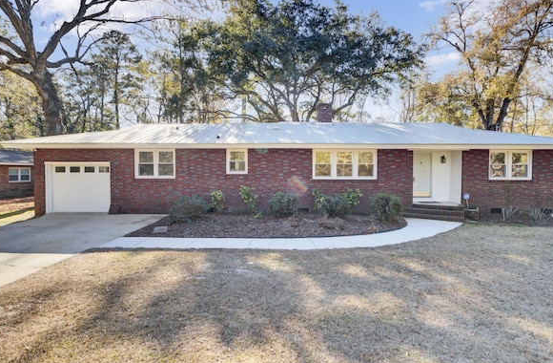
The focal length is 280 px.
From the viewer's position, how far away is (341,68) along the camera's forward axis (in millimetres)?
18244

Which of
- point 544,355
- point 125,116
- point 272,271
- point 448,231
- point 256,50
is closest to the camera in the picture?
point 544,355

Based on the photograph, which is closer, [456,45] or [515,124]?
[456,45]

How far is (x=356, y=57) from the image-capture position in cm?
1798

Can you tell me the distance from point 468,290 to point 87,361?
4.67m

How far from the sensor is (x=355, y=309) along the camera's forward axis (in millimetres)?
3390

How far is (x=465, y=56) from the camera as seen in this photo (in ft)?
58.4

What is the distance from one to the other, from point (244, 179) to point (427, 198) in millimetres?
7465

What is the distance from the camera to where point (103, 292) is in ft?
13.0

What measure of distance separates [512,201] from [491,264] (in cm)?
735

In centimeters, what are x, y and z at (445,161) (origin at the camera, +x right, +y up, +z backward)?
(687, 80, -1109)

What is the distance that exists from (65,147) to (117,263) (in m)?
7.93

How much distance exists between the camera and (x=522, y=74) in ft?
54.5

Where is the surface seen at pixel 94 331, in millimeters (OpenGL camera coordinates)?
(-1920, -1589, -2978)

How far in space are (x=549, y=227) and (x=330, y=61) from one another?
1405 centimetres

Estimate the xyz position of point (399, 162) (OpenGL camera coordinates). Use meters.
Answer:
(4.76, 0.72, -10.58)

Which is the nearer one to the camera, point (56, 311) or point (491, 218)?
point (56, 311)

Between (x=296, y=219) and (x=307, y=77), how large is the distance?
13.0m

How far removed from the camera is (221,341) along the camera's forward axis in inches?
109

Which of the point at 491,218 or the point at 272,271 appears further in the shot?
the point at 491,218

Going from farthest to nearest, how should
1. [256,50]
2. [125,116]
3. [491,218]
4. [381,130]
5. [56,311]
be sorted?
[125,116] → [256,50] → [381,130] → [491,218] → [56,311]

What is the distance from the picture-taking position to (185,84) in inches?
813

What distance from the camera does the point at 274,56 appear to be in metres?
17.5
